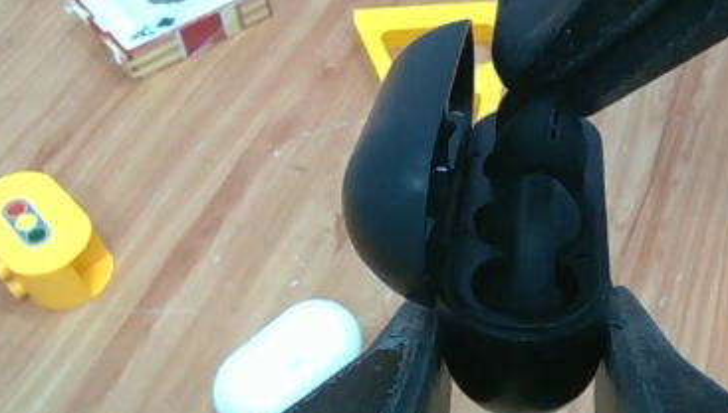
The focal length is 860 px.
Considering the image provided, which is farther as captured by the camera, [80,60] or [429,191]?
[80,60]

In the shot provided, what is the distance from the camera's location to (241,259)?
0.43 m

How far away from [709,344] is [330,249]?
18.6 centimetres

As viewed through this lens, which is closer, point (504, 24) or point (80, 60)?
point (504, 24)

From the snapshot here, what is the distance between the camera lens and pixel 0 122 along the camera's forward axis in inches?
19.72

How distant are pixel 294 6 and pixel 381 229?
0.45 metres

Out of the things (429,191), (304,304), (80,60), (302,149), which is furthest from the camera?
(80,60)

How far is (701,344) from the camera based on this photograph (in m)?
0.37

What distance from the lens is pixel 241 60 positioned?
514 mm

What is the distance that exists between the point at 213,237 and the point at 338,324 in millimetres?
96

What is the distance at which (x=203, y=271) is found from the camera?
1.406ft

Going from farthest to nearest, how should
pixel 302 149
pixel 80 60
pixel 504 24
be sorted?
pixel 80 60, pixel 302 149, pixel 504 24

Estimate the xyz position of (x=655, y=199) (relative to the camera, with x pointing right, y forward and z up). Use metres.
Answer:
(0.150, 0.425, 0.004)

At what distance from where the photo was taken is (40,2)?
0.56 meters

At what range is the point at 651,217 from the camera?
1.373ft

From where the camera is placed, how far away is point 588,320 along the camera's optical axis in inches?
4.48

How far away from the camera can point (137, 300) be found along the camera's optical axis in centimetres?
42.2

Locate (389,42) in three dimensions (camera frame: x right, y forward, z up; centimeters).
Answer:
(1.6, 50.1, 9.5)

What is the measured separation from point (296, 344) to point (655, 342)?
0.27 m

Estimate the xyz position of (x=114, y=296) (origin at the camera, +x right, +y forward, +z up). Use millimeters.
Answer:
(-112, 425, -41)

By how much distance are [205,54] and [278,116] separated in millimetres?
68

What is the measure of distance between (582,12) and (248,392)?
28.2 cm

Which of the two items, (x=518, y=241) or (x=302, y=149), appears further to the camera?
(x=302, y=149)
